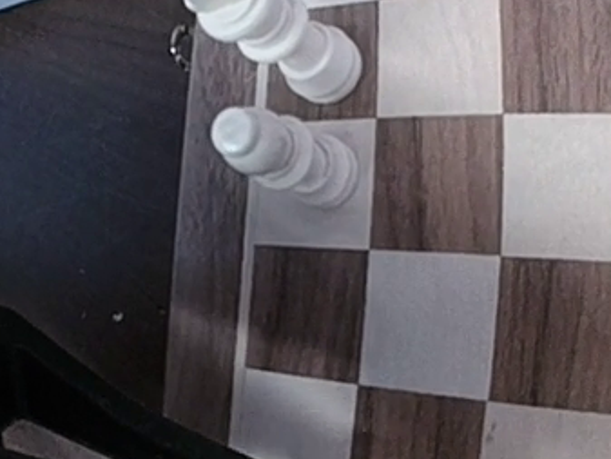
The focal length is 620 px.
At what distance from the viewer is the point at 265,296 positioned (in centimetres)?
14.9

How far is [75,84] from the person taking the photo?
0.725 ft

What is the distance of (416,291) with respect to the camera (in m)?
0.133

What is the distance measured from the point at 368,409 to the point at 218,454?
4.3 centimetres

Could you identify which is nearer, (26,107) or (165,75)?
(165,75)

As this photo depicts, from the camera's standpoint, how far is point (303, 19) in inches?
4.62

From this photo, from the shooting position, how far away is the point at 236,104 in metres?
0.158

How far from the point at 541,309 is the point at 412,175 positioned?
41 millimetres

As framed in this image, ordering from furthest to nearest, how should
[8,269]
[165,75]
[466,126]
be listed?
[8,269] → [165,75] → [466,126]

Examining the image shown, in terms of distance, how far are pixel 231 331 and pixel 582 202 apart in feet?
0.291

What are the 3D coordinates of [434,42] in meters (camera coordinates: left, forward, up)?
(-0.030, 0.137, 0.043)

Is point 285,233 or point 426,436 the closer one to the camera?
point 426,436

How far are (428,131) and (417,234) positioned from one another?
0.023 m

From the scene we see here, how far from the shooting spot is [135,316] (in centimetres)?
19.6

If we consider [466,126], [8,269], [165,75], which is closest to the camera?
[466,126]

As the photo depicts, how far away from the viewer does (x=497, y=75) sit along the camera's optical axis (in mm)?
130

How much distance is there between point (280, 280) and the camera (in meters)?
0.147

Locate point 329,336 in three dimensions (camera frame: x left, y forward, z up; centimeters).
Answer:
(-0.6, 14.0, -2.5)

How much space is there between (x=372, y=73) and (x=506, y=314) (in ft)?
0.207

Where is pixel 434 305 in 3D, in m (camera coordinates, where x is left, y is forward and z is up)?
(-0.028, 0.131, -0.016)

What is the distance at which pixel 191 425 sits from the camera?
0.154m

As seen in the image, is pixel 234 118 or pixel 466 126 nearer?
pixel 234 118
